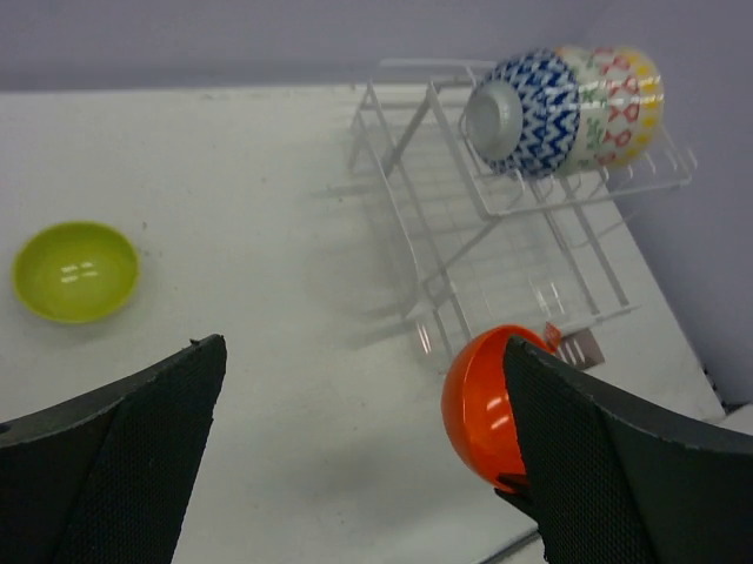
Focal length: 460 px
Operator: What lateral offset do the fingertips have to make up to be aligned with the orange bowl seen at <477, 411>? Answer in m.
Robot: 0.073 metres to the right
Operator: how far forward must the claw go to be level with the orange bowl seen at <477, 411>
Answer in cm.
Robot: 6.4 centimetres
